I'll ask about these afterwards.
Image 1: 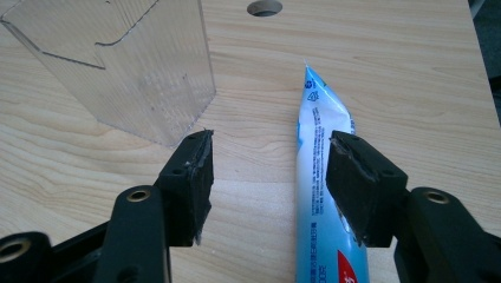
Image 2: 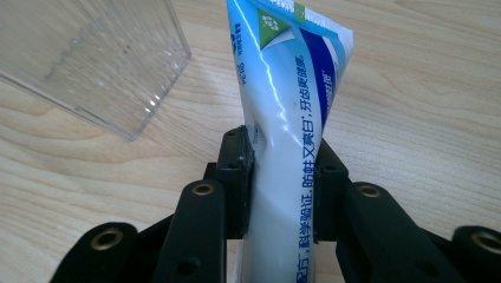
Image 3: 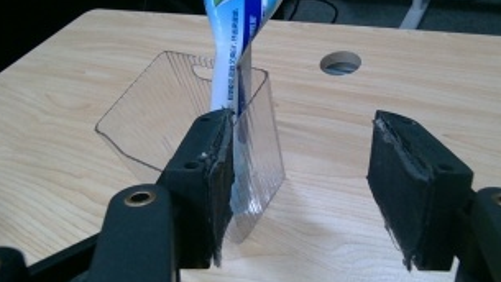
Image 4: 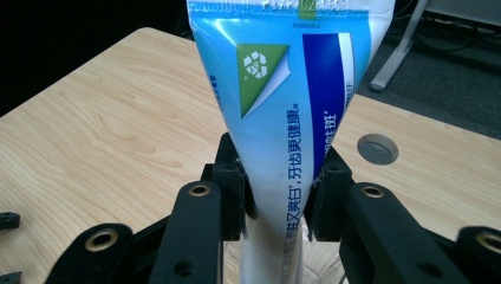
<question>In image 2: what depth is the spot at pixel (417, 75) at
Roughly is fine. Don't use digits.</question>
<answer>sixteen centimetres</answer>
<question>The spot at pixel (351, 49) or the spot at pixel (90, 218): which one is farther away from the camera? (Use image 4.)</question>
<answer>the spot at pixel (90, 218)</answer>
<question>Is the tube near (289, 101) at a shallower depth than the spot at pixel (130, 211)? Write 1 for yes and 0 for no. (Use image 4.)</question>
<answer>1</answer>
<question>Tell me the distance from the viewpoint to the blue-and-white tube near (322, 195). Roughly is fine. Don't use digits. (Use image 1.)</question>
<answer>fifteen centimetres</answer>
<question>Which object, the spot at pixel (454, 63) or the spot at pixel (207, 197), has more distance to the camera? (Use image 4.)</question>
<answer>the spot at pixel (454, 63)</answer>
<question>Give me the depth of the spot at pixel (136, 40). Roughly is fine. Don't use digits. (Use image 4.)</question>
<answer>fifty-four centimetres</answer>
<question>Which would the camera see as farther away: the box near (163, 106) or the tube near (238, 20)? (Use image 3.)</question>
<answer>the box</answer>
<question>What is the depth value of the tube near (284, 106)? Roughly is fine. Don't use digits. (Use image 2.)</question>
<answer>seven centimetres</answer>
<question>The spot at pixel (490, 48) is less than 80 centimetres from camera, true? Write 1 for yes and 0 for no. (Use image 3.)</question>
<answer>1</answer>
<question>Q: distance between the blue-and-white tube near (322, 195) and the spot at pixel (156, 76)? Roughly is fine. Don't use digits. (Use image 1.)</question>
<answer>thirteen centimetres</answer>
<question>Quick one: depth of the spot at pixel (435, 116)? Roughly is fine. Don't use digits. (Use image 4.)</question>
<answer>one hundred thirteen centimetres</answer>
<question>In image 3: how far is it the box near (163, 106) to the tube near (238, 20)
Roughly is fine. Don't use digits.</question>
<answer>fourteen centimetres</answer>
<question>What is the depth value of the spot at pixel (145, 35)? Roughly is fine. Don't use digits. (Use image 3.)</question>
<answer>fifty-nine centimetres</answer>
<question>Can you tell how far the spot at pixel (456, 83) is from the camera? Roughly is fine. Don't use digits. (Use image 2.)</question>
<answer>sixteen centimetres</answer>
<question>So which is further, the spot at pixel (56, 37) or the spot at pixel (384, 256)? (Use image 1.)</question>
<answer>the spot at pixel (56, 37)</answer>
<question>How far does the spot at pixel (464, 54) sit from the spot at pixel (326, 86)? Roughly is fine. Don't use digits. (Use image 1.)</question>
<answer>nineteen centimetres</answer>
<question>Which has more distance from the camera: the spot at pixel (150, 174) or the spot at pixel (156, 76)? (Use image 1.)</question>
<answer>the spot at pixel (150, 174)</answer>
